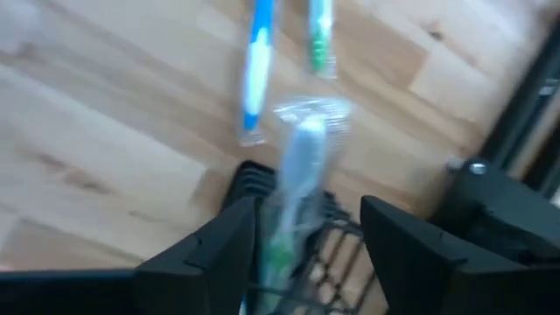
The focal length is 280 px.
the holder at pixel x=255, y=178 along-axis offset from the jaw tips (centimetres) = 10
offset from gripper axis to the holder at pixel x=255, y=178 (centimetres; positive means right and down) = (-3, 3)
